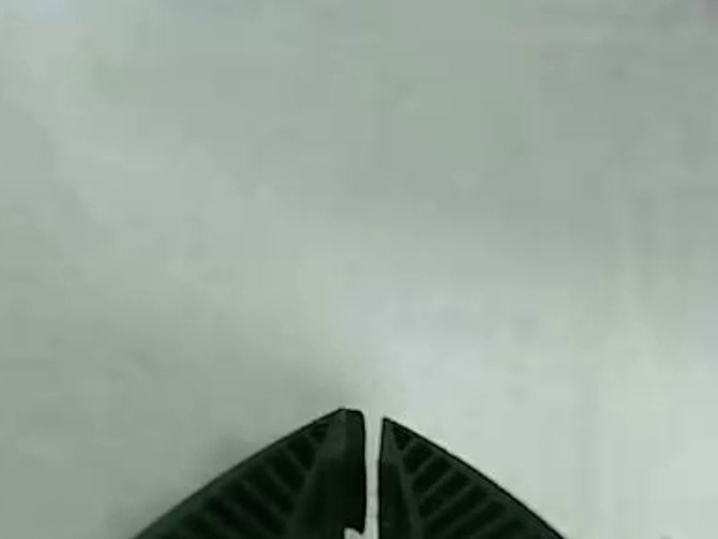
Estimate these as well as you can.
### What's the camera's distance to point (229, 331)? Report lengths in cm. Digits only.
13.0

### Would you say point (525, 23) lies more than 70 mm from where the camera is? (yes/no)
Yes.

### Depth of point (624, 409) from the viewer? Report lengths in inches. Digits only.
5.2

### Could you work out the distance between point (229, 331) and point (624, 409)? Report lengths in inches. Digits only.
2.5

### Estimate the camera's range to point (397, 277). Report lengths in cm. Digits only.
13.2

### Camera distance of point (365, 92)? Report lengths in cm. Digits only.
13.4

